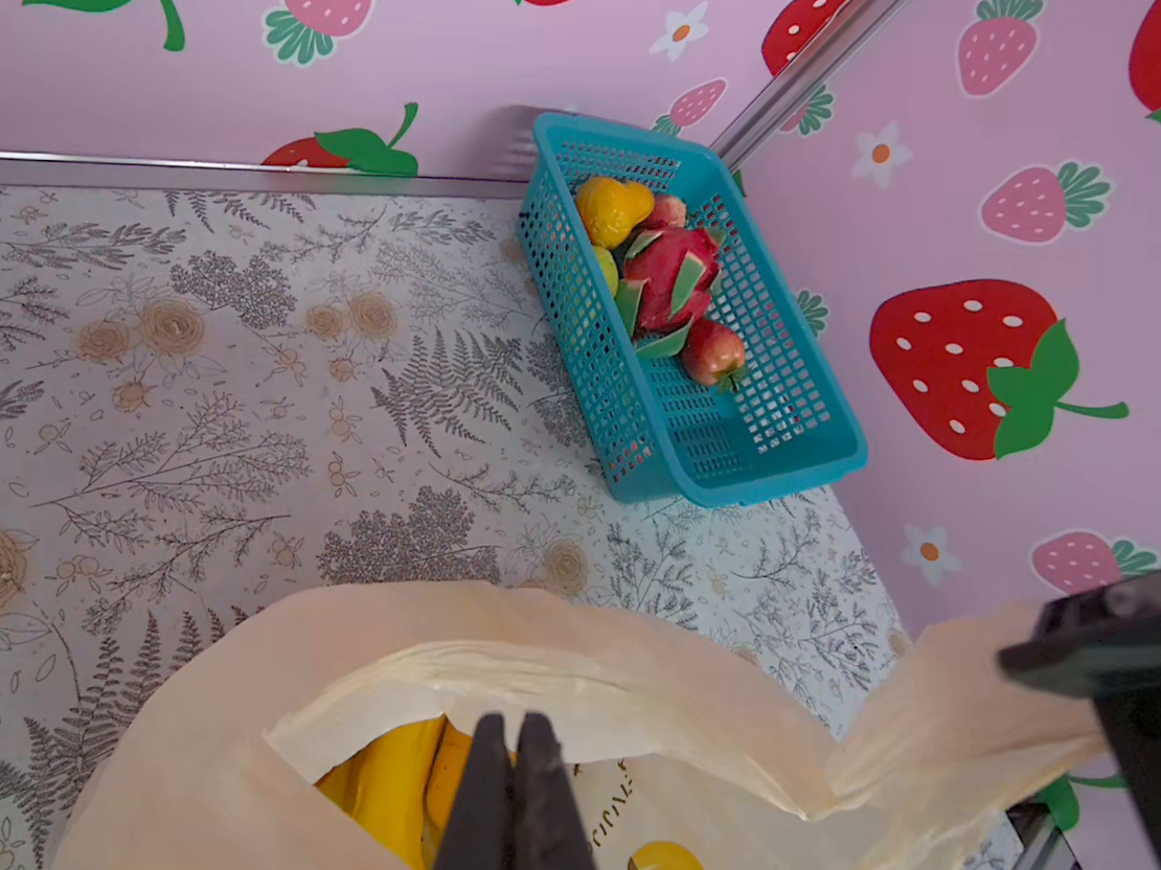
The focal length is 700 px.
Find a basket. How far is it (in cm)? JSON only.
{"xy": [765, 441], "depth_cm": 70.5}
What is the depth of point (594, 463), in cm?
60.8
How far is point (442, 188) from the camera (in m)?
0.678
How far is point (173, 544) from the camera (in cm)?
41.2
